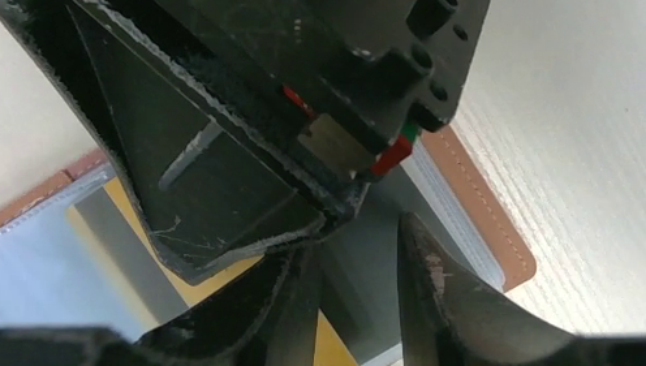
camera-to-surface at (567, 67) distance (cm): 16.6
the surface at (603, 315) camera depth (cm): 17.6
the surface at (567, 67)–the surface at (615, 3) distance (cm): 2.5
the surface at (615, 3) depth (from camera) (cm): 16.3
